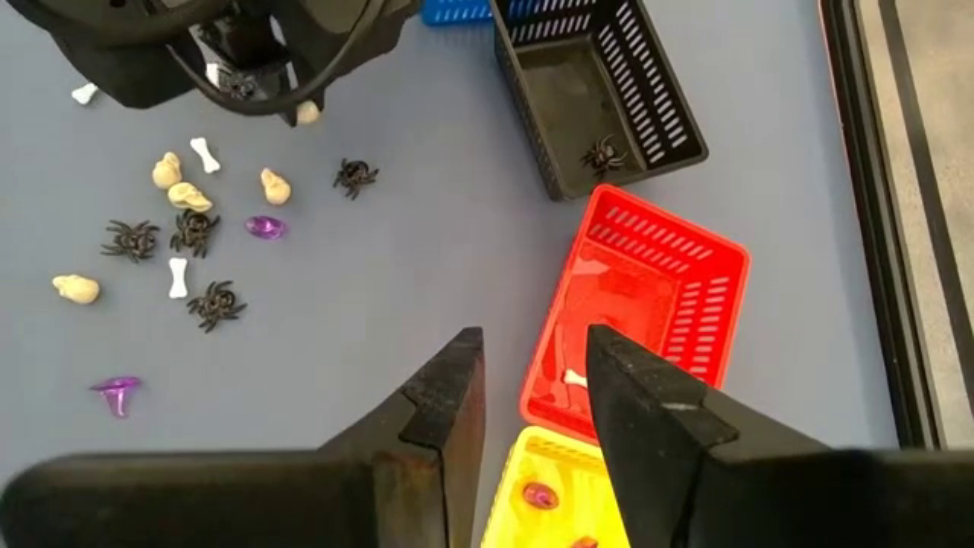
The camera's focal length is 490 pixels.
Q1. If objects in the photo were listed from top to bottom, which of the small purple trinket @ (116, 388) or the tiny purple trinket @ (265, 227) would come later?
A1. the small purple trinket

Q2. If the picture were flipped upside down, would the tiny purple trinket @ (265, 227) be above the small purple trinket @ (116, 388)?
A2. no

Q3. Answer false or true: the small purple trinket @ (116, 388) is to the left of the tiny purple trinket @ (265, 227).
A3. true

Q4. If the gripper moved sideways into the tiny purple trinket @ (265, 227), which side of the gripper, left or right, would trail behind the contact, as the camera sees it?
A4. right

